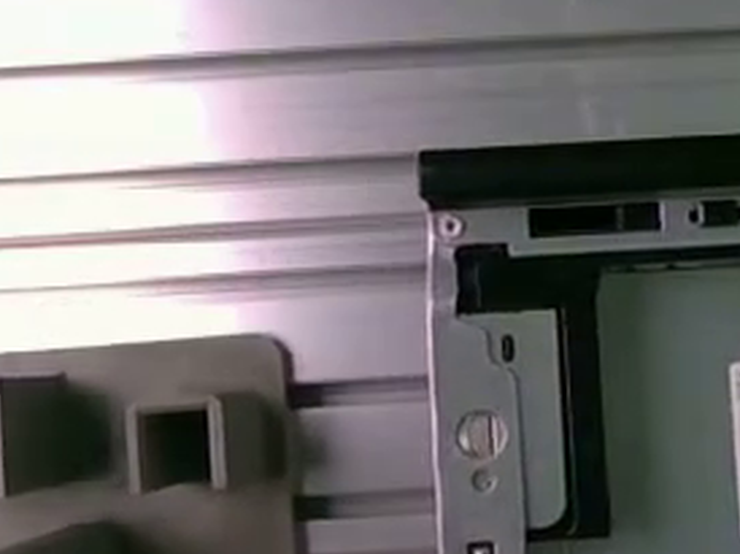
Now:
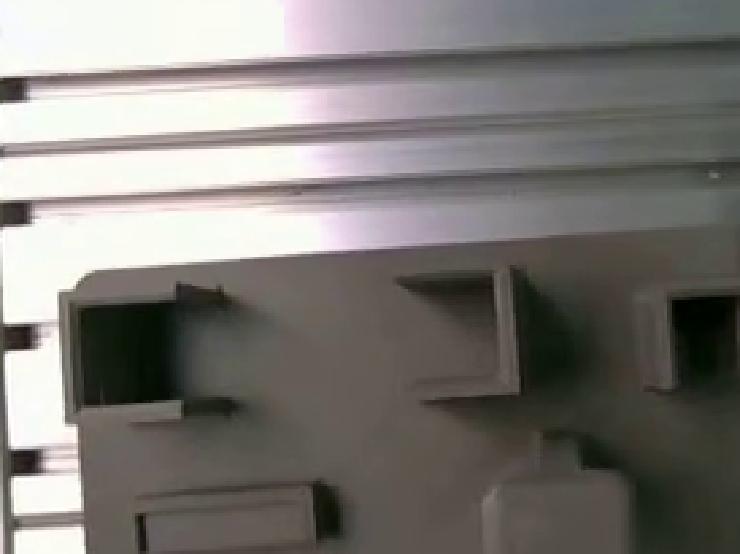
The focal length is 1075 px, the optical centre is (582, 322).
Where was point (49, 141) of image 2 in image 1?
out of view
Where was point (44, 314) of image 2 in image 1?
out of view
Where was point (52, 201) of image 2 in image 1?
out of view
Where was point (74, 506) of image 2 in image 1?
out of view
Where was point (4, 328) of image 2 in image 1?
out of view
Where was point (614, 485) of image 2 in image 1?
out of view
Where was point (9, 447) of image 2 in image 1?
out of view
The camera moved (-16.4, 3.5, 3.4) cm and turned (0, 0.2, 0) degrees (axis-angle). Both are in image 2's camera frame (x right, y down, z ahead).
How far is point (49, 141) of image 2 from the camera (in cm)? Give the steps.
Same point in image 1: out of view, so can't triangulate
Depth by eye ≈ 34.2 cm
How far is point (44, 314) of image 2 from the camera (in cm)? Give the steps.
Same point in image 1: out of view, so can't triangulate
Depth by eye ≈ 33.9 cm
